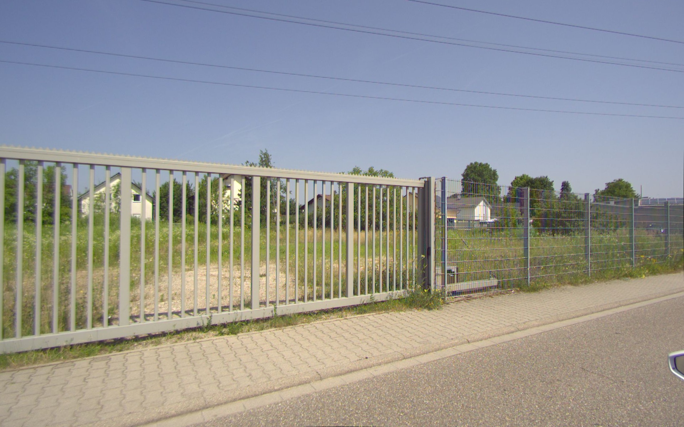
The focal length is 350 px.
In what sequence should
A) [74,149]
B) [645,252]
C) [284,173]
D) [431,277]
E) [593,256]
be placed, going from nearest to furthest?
[74,149] → [284,173] → [431,277] → [593,256] → [645,252]

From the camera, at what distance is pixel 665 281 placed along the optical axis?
8181mm

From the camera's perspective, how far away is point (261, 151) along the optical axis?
48.3 m

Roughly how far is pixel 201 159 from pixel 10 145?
5.75 ft

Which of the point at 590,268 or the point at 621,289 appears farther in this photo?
the point at 590,268

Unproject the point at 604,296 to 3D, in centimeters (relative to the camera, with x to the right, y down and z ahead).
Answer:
(485, 145, 655)

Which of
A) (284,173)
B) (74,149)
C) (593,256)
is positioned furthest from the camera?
(593,256)

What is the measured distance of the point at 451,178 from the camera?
6206mm

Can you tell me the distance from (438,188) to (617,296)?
3896 millimetres

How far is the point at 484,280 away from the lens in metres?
6.97

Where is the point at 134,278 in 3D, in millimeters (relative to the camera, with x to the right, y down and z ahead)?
(-5032, 1449, 8413)

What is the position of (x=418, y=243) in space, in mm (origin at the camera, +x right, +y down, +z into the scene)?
(1301, 462, 6223)

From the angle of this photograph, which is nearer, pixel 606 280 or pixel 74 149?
pixel 74 149

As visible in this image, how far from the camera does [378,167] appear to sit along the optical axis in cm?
3599

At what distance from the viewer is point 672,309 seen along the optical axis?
5.86 meters

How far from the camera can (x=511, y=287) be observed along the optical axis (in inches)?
277

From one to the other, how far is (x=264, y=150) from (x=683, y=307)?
151ft

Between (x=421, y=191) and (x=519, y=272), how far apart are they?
3.00 meters

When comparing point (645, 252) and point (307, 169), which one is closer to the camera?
point (307, 169)

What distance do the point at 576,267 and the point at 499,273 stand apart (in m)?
2.58

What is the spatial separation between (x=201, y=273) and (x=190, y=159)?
5756 mm

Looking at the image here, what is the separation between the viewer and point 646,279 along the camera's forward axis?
840 cm

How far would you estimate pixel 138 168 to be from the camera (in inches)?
161
